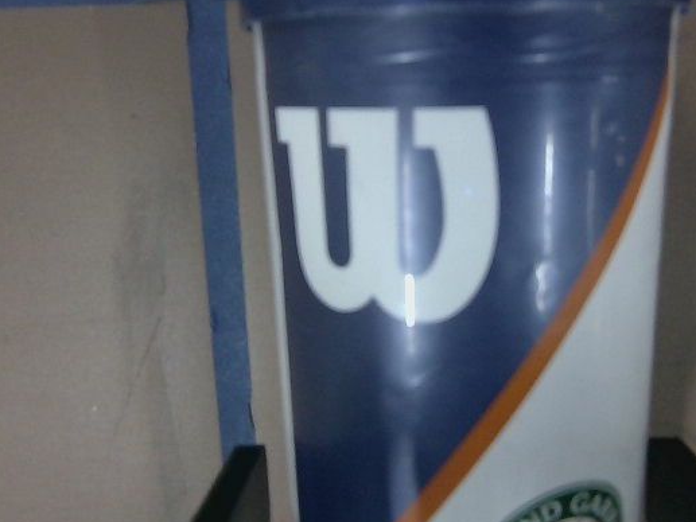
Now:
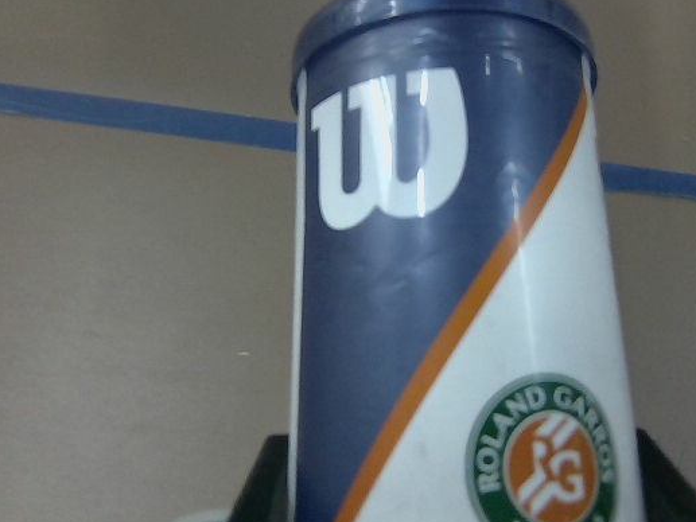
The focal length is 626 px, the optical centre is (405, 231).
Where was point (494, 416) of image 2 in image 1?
moved
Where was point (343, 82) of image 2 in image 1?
moved
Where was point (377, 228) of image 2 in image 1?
moved
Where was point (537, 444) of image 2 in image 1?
moved
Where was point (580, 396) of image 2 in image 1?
moved
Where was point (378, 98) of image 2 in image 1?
moved
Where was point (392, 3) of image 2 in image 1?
moved
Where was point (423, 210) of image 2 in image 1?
moved
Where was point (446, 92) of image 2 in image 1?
moved
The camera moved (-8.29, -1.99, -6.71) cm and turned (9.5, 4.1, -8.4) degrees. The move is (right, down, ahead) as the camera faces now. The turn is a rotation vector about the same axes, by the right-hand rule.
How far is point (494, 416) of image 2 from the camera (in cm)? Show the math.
In image 1: it moved, so can't triangulate
Depth ≈ 10.6 cm
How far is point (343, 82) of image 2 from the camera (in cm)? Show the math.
In image 1: it moved, so can't triangulate
Depth ≈ 12.5 cm
